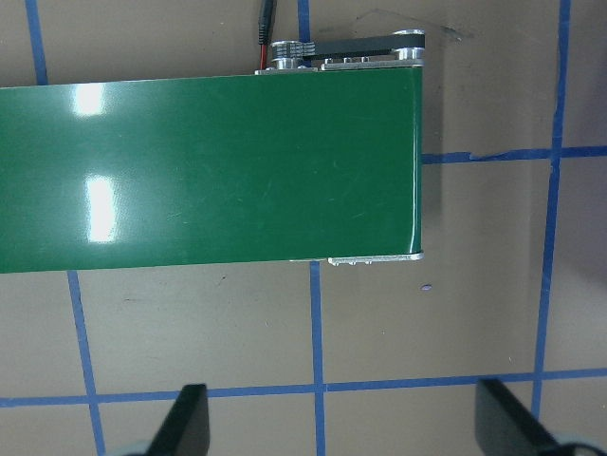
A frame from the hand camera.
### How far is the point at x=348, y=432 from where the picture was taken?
Roughly 19.2 in.

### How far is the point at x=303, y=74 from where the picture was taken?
Roughly 13.4 in.

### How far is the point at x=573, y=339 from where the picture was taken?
Roughly 18.5 in.

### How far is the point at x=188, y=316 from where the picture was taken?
Roughly 17.9 in.

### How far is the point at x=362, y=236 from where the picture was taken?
Roughly 14.5 in.

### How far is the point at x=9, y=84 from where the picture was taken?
Roughly 15.8 in.

